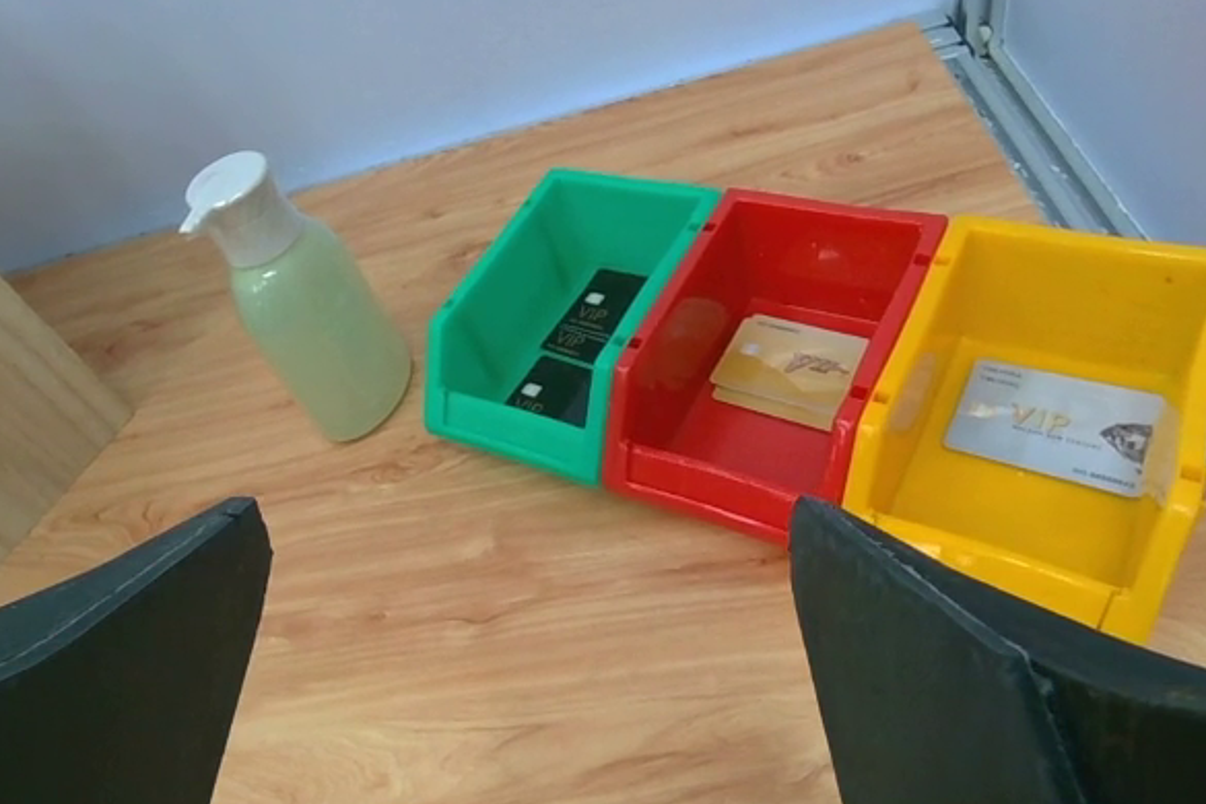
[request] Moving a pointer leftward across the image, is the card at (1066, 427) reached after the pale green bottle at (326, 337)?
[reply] No.
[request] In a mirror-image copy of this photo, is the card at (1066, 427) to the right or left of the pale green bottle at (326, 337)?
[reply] Left.
